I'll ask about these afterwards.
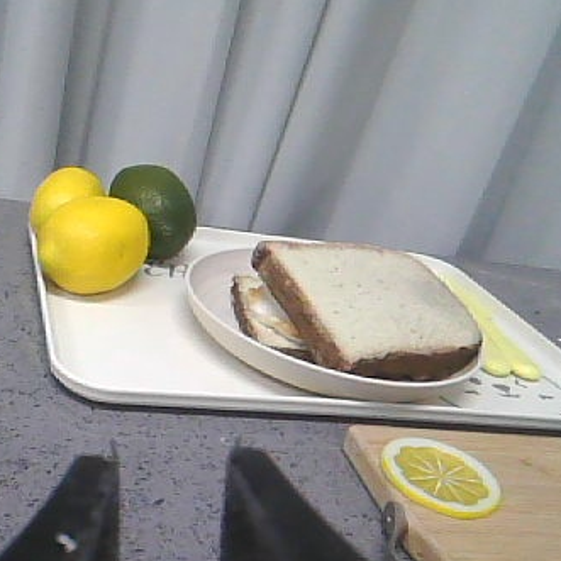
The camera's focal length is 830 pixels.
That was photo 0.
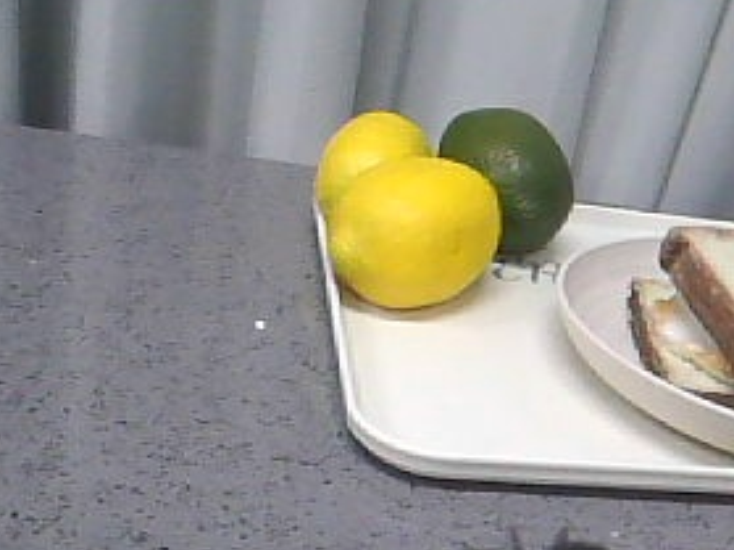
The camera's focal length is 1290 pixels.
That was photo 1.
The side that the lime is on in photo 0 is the left.
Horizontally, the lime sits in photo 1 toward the right.
